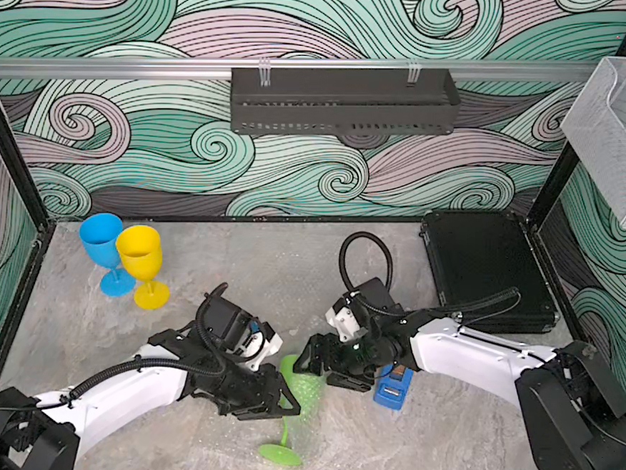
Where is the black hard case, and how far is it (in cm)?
(507, 287), 63.4 cm
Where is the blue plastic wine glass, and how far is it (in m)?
(102, 232), 1.017 m
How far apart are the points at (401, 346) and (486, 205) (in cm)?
72.3
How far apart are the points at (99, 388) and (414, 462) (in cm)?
58.0
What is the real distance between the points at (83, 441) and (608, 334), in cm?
100.8
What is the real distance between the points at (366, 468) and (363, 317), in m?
0.28
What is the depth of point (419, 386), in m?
0.96
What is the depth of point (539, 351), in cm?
54.5
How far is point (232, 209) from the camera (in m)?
1.27
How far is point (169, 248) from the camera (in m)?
1.20
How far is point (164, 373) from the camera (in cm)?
58.8
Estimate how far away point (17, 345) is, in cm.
101.6
